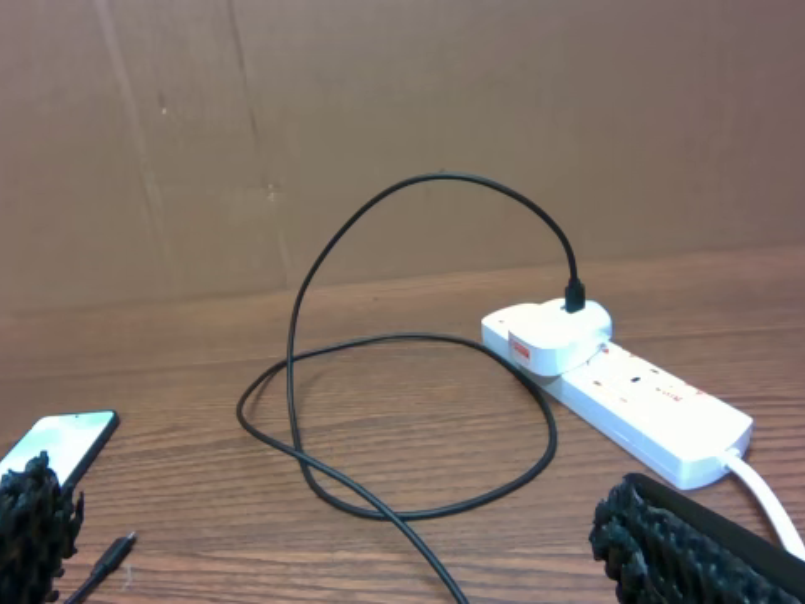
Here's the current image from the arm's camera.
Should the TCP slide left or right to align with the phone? Left
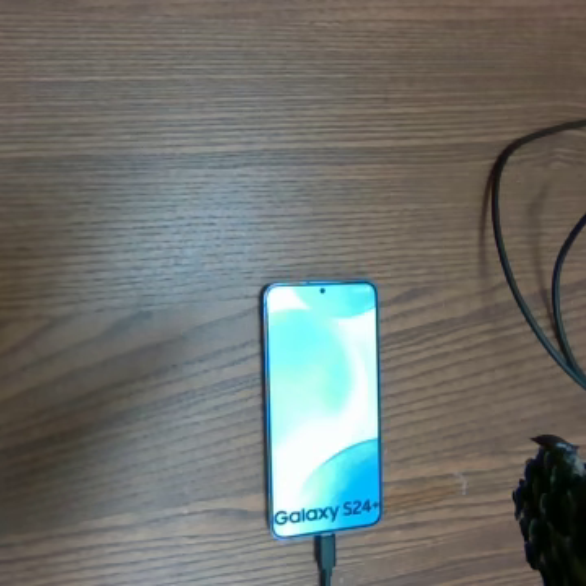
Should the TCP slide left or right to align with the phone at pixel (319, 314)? Right
